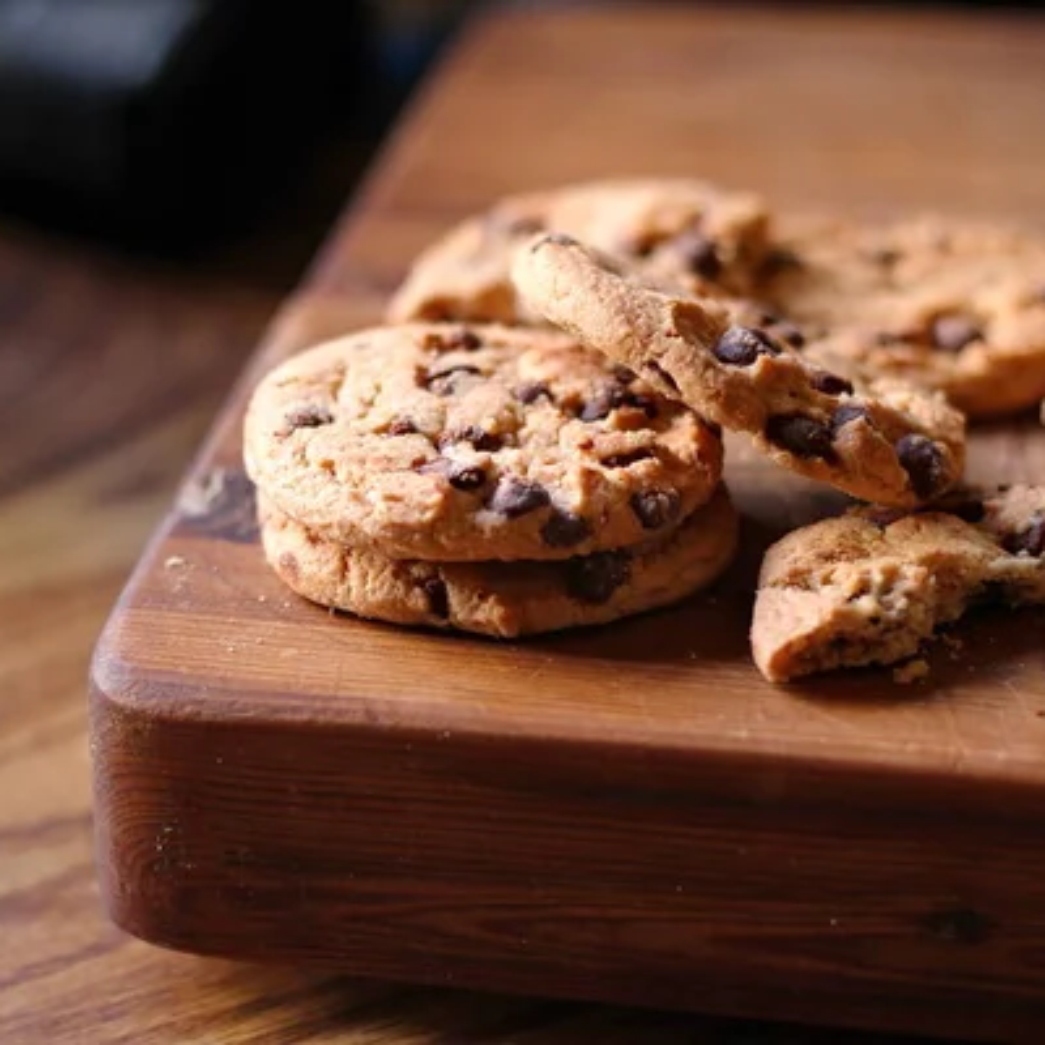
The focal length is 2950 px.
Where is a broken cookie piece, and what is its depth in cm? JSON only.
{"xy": [928, 576], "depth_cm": 39.1}
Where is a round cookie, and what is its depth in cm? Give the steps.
Position in the image: (474, 445)
Edge pixels: (249, 429), (719, 461)
Apparent size = sqrt((719 - 249)**2 + (461 - 429)**2) = 471 px
Physical size ~ 6.4 cm
Depth = focal length * physical size / apparent size = 2950 * 6.4 / 471 = 40.1 cm
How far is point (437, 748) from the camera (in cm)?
37.6
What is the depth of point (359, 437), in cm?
39.9
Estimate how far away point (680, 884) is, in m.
0.382
